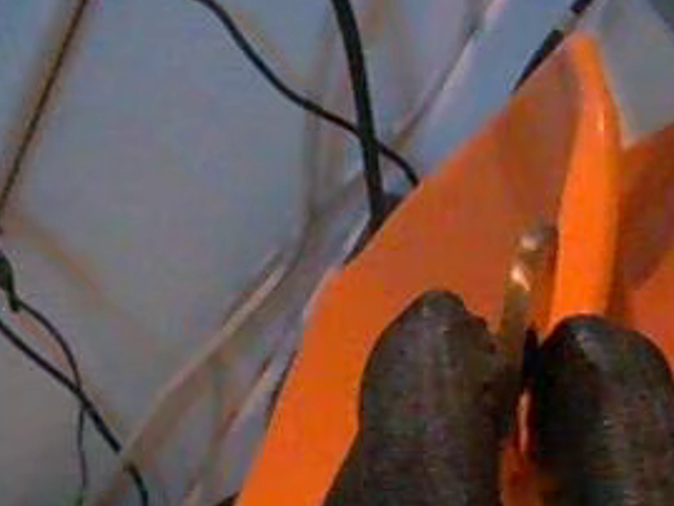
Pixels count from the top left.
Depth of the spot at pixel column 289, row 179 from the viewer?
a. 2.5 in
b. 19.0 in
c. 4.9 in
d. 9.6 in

b

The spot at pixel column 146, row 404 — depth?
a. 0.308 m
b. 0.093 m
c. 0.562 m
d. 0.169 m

c

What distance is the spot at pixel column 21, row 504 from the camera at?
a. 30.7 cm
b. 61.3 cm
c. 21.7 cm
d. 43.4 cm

b

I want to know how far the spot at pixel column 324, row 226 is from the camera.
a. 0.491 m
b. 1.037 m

a

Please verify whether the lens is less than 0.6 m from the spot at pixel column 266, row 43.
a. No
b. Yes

b

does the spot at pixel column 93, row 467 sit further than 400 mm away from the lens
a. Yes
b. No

a

